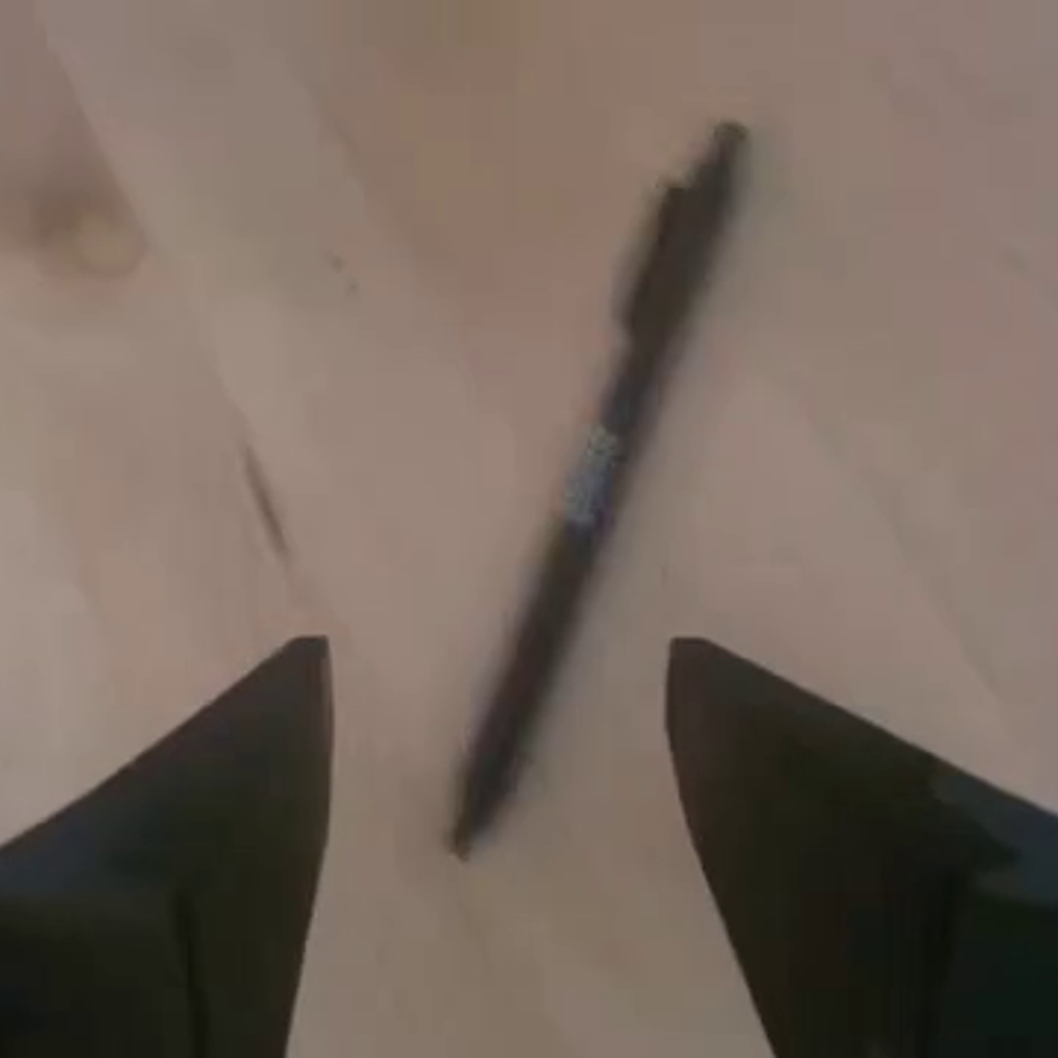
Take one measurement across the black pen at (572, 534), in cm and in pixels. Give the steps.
Real span ≈ 14.8 cm
Endpoints: (457, 849), (724, 124)
Span in the image = √((724 − 457)² + (849 − 124)²) = 773 px
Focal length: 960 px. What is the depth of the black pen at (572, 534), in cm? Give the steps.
Depth = focal length × real span ÷ span in the image = 960 × 14.8 ÷ 773 = 18.4 cm
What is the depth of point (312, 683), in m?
0.091
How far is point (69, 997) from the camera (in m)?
0.040
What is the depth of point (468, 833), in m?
0.176
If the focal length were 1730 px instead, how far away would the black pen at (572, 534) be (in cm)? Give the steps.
Depth = focal length × real span ÷ span in the image = 1730 × 14.8 ÷ 773 = 33.1 cm
